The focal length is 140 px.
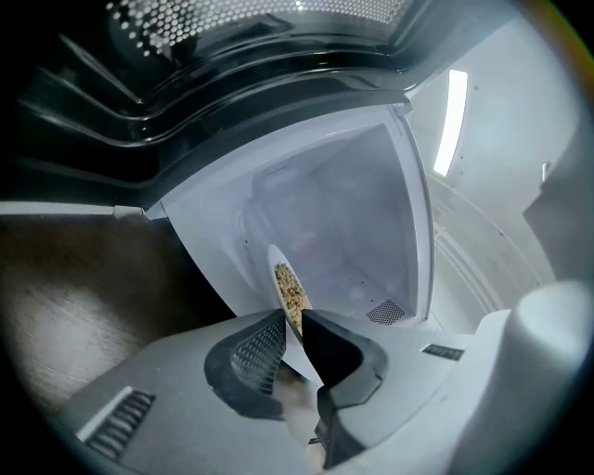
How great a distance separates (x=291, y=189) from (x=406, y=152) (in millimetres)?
276

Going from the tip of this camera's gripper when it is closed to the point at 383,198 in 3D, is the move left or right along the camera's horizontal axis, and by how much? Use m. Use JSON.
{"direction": "right", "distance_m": 0.100}

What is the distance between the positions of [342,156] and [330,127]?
112mm

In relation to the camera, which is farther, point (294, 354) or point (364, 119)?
point (294, 354)

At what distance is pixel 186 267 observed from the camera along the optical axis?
104mm

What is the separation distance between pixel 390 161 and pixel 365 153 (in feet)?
0.117

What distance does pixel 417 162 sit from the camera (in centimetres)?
10.8

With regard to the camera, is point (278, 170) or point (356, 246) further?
point (356, 246)

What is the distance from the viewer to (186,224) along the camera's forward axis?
88 millimetres

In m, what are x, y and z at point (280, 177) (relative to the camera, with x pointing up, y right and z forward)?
(0.133, -0.036, 0.305)

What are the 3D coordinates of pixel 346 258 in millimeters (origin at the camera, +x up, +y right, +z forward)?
(-63, 139, 376)

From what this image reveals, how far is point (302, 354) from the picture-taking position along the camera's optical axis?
141 mm

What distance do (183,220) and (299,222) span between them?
30.1 centimetres

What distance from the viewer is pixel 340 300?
28.5cm

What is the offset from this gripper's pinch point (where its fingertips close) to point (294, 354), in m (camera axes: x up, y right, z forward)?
(-0.089, -0.010, 0.028)

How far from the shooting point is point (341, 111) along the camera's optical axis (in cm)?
8.6

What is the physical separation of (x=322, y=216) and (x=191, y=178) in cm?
32.6

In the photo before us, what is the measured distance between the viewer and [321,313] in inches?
3.71

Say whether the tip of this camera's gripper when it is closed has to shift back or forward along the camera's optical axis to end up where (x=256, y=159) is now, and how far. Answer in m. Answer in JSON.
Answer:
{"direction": "back", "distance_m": 0.024}

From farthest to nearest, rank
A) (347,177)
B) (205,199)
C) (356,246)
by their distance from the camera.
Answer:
(356,246) → (347,177) → (205,199)

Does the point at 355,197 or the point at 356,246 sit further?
the point at 356,246

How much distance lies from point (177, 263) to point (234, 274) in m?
0.055

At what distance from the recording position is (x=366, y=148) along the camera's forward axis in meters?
0.133

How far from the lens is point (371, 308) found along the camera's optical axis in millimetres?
230

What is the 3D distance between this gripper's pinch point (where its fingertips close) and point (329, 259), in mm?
294

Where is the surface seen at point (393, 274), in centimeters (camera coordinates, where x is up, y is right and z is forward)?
(-6.3, 16.1, 20.0)

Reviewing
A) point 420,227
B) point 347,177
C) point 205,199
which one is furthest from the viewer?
point 347,177
